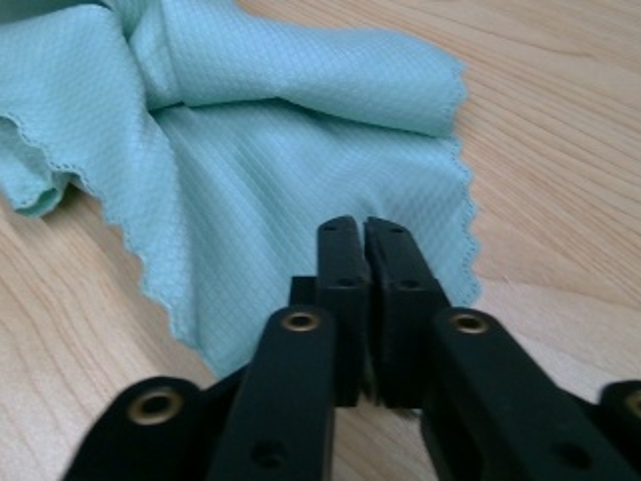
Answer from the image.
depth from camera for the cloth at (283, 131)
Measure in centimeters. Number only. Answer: 14.4
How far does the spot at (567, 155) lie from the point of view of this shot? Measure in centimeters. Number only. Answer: 15.1
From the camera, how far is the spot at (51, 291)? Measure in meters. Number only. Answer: 0.129
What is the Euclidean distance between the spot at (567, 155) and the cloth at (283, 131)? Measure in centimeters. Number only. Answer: 9.9
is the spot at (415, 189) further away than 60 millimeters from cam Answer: yep
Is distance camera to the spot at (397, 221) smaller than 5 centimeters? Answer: nope
